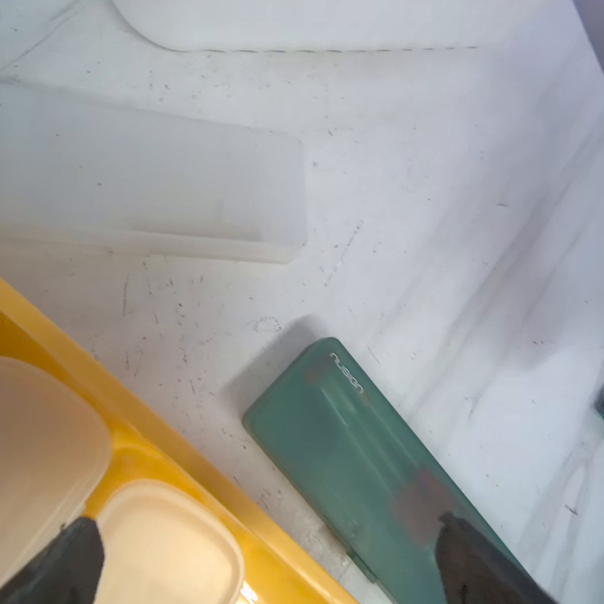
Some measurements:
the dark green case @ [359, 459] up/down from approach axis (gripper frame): 0.071m down
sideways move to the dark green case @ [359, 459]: 0.045m right
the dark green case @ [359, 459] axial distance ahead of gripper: 0.095m
